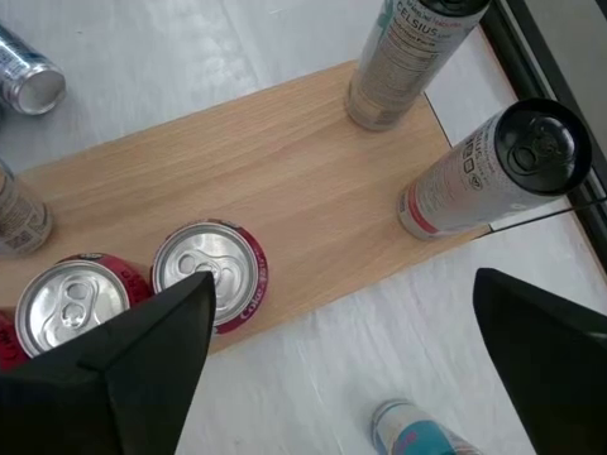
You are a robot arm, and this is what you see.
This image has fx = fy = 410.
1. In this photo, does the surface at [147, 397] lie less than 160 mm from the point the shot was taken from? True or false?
true
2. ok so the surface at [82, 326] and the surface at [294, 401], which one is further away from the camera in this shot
the surface at [294, 401]
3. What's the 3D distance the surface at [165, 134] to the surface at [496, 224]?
330 mm
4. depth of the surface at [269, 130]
361 mm
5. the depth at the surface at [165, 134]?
350 mm
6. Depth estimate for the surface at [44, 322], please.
201 mm
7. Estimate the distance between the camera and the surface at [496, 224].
415 mm
